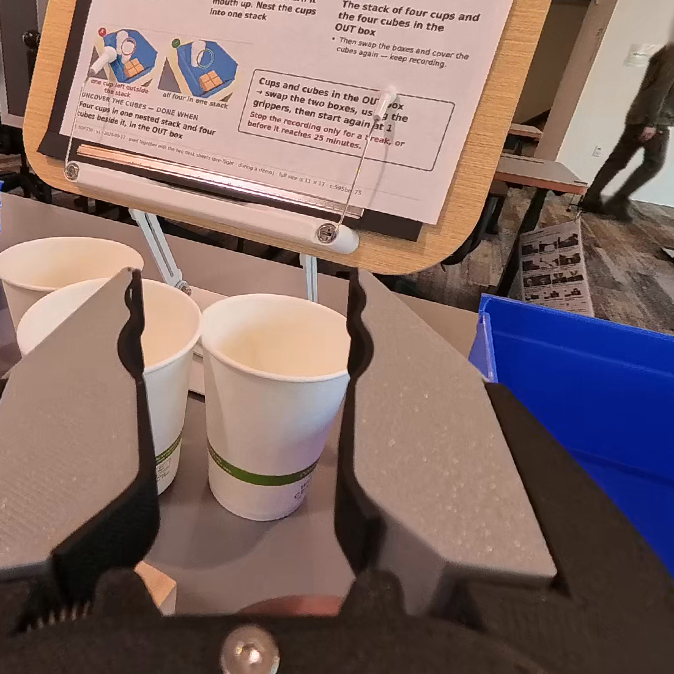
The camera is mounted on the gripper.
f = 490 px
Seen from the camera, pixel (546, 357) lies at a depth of 391 mm.
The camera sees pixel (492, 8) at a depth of 285 mm.
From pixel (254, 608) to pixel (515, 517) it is 209 mm.
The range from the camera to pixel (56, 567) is 57 mm.
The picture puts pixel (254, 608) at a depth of 241 mm.
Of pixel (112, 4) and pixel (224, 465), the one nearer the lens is pixel (224, 465).
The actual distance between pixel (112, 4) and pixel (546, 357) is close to 404 mm.
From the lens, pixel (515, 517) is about 74 mm away.
